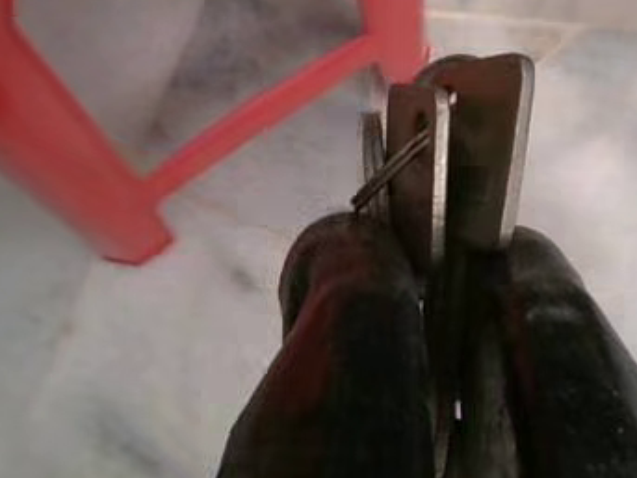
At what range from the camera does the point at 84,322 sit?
2.178ft

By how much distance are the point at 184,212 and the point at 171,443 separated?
196 millimetres

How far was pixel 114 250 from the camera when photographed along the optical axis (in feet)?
1.970

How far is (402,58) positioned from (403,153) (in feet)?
1.718

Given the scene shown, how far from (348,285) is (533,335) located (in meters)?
0.017

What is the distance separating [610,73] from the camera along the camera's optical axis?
2.200 ft

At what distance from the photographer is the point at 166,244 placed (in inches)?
25.55

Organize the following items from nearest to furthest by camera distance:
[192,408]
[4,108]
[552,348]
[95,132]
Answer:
[552,348]
[4,108]
[95,132]
[192,408]

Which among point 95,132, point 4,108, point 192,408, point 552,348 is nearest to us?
point 552,348

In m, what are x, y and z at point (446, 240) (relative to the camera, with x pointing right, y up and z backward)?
(0.014, 0.000, -0.083)

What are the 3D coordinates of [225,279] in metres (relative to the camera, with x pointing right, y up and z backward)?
(-0.080, -0.034, -0.662)

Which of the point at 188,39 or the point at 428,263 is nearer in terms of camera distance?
the point at 428,263

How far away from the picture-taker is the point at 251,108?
551mm

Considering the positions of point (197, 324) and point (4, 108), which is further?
point (197, 324)

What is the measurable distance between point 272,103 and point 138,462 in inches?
12.81

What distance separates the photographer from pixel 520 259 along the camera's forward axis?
7.5cm

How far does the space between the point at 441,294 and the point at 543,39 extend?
65.2 centimetres

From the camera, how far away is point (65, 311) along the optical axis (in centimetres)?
66.6

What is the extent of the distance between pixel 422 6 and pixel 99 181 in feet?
0.829

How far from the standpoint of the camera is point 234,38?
0.685 meters

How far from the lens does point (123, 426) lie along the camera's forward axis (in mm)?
656

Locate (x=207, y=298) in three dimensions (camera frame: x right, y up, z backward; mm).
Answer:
(-96, -50, -661)

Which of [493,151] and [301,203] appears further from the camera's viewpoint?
[301,203]
